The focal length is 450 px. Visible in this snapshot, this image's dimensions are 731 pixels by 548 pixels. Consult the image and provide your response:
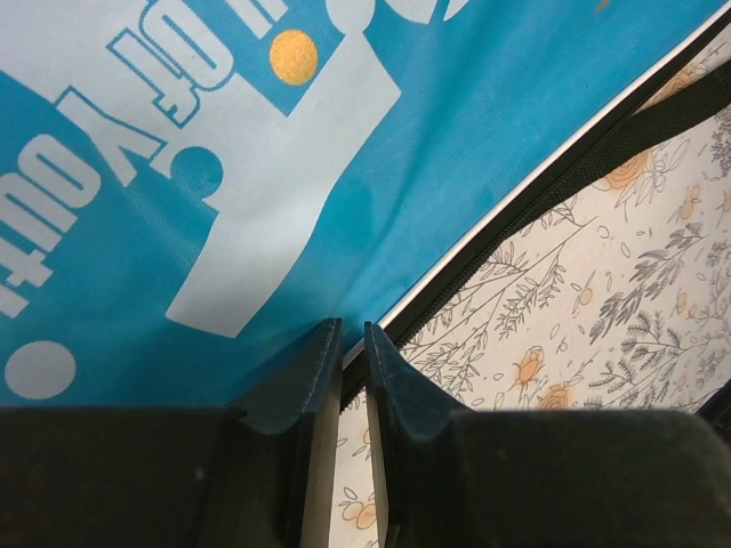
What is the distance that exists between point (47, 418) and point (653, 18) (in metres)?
0.231

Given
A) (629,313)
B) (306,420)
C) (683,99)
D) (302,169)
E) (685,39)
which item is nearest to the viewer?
(306,420)

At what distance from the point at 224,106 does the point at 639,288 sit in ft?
0.801

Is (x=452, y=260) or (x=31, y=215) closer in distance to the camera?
(x=31, y=215)

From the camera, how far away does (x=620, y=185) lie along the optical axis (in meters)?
0.219

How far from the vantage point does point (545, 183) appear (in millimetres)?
183

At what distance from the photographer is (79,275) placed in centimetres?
10.2

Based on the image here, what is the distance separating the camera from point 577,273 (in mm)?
221

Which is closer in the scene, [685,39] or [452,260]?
[452,260]

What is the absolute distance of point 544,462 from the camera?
0.103ft

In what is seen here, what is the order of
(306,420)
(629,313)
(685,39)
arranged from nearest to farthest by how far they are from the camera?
(306,420) < (685,39) < (629,313)

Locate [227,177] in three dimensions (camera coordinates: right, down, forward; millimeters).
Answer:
(-32, -25, 111)

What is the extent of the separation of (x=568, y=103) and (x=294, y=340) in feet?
0.454

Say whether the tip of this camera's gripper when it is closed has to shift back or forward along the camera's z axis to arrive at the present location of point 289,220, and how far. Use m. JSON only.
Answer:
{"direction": "back", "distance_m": 0.024}

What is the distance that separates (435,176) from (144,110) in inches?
3.60

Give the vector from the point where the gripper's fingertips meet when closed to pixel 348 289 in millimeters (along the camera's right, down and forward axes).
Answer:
(-1, -14, -2)

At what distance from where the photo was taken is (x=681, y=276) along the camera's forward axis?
0.269m

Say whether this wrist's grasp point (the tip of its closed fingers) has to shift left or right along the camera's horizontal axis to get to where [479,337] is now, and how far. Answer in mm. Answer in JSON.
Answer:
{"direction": "right", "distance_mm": 56}

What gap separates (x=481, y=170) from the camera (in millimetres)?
162

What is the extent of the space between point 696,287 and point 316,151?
0.921 ft

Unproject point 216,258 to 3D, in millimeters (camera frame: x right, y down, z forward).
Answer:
(-37, -5, 117)

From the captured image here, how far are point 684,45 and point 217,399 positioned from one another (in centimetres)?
23.8

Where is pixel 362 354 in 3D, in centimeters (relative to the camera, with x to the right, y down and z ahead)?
(0.2, 2.8, 16.3)

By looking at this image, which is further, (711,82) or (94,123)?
(711,82)

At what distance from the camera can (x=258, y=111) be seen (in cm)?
10.9

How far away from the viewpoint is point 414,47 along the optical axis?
0.410ft

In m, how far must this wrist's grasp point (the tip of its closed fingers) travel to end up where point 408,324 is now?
0.028
